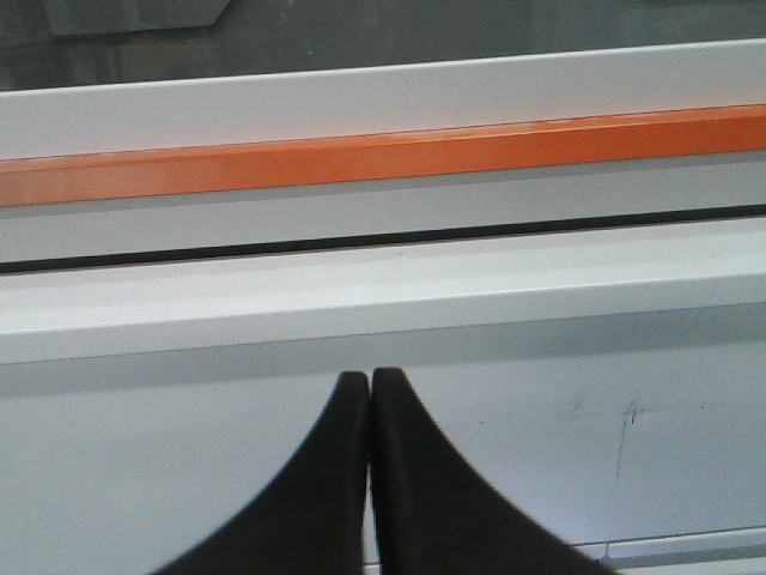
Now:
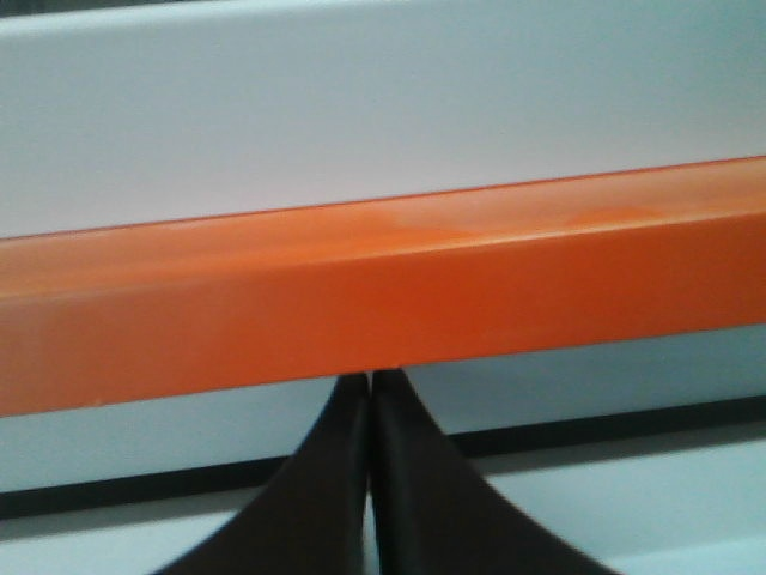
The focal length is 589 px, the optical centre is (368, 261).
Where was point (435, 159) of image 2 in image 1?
[423, 106]
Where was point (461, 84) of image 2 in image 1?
[431, 80]
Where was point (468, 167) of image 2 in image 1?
[434, 109]
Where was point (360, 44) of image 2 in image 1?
[398, 66]
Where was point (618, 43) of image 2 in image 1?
[484, 68]
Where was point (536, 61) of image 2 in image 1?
[456, 73]
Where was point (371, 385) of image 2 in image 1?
on the gripper
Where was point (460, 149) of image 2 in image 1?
[431, 103]
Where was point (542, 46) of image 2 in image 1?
[458, 68]
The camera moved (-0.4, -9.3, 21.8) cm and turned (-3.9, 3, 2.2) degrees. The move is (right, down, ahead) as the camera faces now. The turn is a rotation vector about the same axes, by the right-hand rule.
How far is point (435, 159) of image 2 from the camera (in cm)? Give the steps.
Match in image 1: (423, 106)
Lens distortion: small
With the camera's turn undone = (423, 106) rotated by (3.9, -3, -2.2) degrees = (386, 61)
Disparity in y = 61 - 159 = -98 px
Pixels from centre = 61 - 261 = -200 px
Depth = (focal length · move down - pixels from centre · move ahead) / disparity = (589 · (-9.3) - (-200) · 21.8) / (-98) = (-5477.7 - (-4360)) / (-98) = -1117.7 / (-98) = 11.4 cm
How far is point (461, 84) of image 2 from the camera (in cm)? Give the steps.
Match in image 1: (431, 80)
Lens distortion: small
With the camera's turn undone = (431, 80) rotated by (3.9, -3, -2.2) degrees = (393, 34)
Disparity in x = 393 - 461 = -68 px
Pixels from centre = 393 - 368 = 25 px
Depth = (focal length · move right - pixels from centre · move ahead) / disparity = (589 · (-0.4) - 25 · 21.8) / (-68) = (-235.6 - 545) / (-68) = -780.6 / (-68) = 11.5 cm
